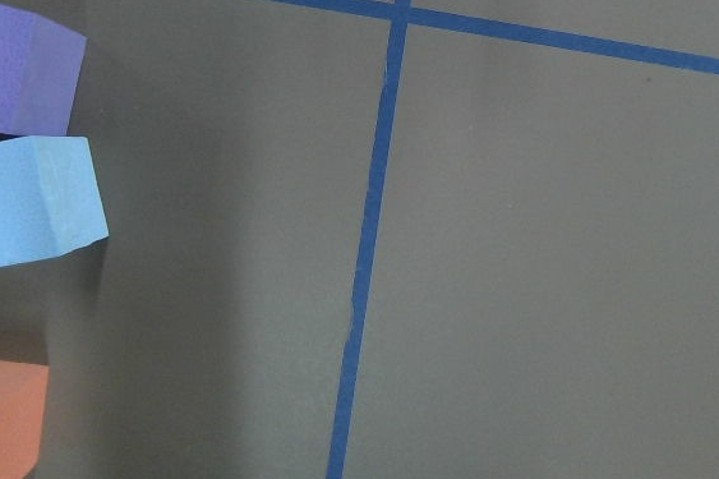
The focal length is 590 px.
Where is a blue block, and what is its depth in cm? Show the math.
Pixel: (38, 197)
Endpoints: (23, 138), (45, 259)
Span in the image = √((45 − 23)² + (259 − 138)²) = 123 px
Physical span ≈ 6.0 cm
Depth = focal length × physical span / span in the image = 590 × 6.0 / 123 = 28.8 cm
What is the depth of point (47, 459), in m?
0.35
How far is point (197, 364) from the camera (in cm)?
36.0
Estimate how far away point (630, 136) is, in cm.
37.8
